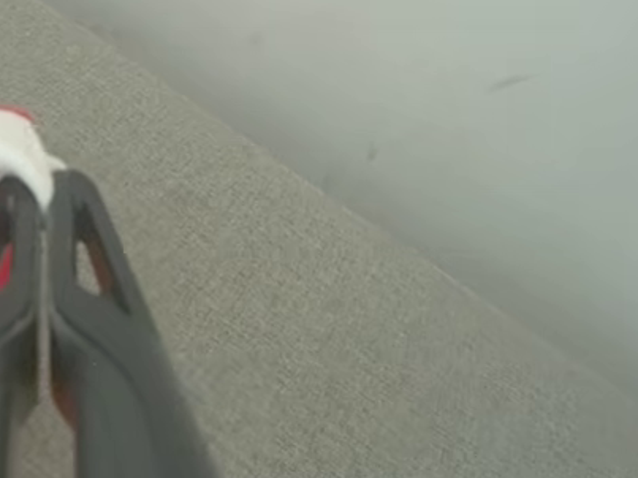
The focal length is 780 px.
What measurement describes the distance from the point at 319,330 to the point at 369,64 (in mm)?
189

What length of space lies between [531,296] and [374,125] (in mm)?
133

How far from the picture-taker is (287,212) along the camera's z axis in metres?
0.32

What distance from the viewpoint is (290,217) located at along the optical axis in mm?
322

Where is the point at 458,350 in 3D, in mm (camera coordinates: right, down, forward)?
(48, 40, 326)

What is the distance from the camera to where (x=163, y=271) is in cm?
27.5

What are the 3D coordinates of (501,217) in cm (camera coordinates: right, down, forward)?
(9.4, -1.4, 47.6)

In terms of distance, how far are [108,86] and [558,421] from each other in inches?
8.19

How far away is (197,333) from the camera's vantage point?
0.883 feet

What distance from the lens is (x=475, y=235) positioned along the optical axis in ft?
1.62

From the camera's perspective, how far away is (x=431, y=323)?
0.33 meters

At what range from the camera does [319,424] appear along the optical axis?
0.28 m

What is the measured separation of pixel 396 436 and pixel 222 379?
0.06 m

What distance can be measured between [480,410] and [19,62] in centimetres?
21.4

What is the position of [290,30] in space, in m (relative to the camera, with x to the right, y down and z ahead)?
(-0.014, -0.115, 0.441)

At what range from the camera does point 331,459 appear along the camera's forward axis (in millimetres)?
271

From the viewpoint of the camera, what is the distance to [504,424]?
1.041 feet

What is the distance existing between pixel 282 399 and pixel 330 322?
40 mm

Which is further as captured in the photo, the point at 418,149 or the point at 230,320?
the point at 418,149
